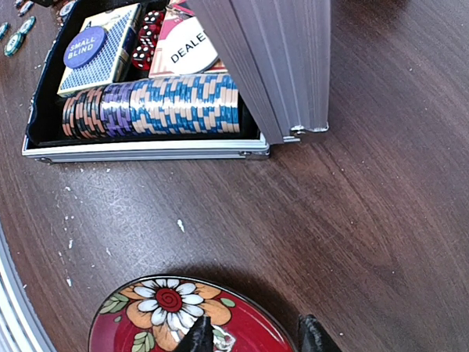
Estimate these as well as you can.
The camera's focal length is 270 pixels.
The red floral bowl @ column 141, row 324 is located 4.4 inches from the end effector's fingertips.
